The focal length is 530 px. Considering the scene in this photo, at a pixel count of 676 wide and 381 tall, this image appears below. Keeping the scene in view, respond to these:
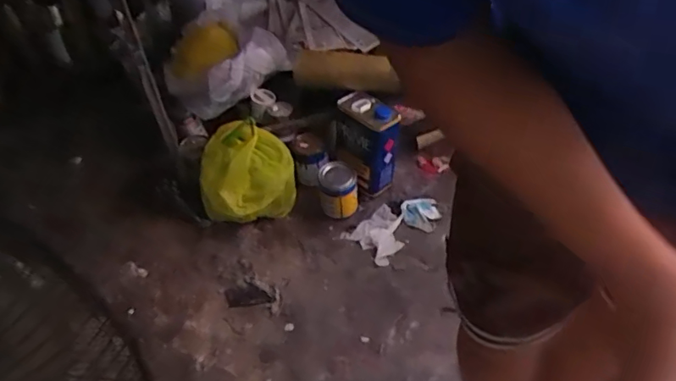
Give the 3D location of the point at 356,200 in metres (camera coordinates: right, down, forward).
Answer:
(0.050, 0.027, 1.456)

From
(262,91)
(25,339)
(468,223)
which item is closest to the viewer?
(25,339)

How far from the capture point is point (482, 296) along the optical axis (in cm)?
65.1

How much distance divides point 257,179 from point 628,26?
47.57 inches

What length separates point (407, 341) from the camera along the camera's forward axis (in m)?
1.216

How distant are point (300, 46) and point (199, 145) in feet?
1.403

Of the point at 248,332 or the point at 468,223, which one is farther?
the point at 248,332

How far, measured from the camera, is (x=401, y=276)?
1.338m

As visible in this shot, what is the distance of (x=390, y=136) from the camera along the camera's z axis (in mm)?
1429

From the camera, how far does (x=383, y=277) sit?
4.376 ft

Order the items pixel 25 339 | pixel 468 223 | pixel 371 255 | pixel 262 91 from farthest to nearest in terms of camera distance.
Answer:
pixel 262 91 → pixel 371 255 → pixel 468 223 → pixel 25 339

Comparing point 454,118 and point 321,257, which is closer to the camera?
point 454,118

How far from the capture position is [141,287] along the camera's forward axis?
1.343 meters

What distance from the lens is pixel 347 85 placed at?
4.808 feet

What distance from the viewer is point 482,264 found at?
638 mm

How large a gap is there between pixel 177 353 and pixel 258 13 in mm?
1156

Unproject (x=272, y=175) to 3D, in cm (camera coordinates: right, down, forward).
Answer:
(-17.7, -4.0, 143.2)

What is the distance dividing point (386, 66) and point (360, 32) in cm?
16.3

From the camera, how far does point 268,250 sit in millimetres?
1379

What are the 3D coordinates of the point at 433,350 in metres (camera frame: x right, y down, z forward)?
(0.216, 0.361, 1.202)

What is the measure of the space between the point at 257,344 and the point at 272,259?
0.223 meters

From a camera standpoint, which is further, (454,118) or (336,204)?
(336,204)

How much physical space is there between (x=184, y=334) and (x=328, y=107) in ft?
2.419
